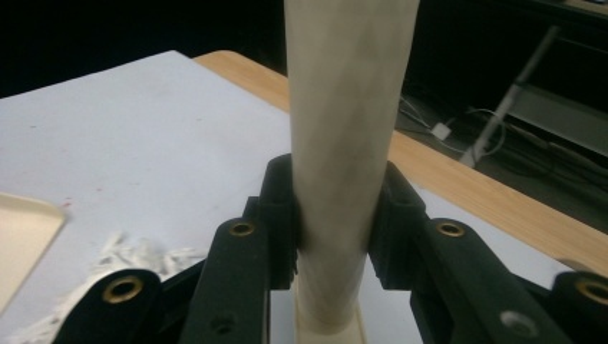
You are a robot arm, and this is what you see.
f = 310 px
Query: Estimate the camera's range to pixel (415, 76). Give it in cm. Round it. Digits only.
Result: 169
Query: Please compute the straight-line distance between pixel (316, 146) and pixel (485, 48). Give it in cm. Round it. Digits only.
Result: 158
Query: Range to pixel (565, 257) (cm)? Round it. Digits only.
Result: 28
